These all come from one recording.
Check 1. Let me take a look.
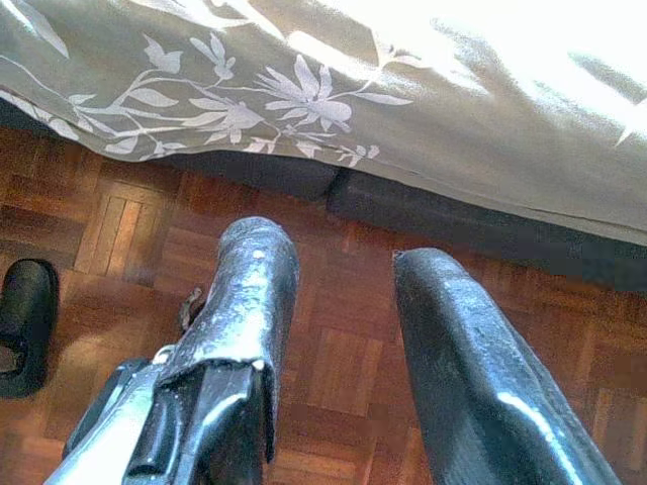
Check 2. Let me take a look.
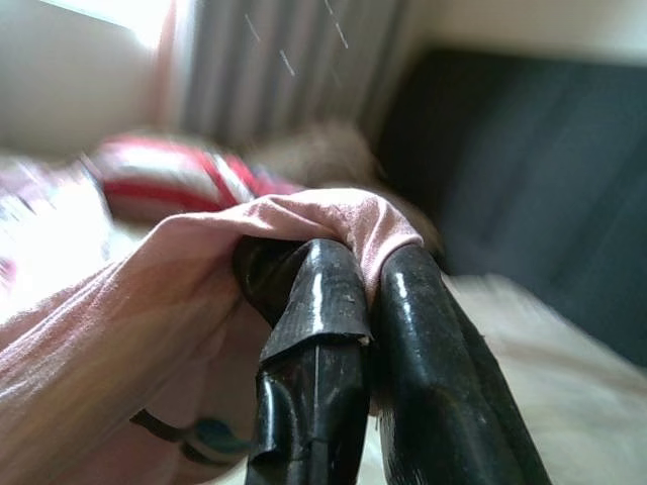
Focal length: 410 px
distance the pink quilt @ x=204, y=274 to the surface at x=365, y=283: 54 mm
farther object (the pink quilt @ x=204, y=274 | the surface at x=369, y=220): the pink quilt @ x=204, y=274
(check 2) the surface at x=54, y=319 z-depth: 110 mm
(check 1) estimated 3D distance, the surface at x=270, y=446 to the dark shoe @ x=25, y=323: 734 mm
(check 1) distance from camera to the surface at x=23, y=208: 650 mm
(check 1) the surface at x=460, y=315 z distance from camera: 66 mm
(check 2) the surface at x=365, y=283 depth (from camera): 75 mm
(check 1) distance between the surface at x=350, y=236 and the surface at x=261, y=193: 176 mm
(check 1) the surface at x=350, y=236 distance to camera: 729 mm
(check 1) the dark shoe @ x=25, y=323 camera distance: 632 mm
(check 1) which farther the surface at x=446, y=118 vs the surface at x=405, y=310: the surface at x=446, y=118
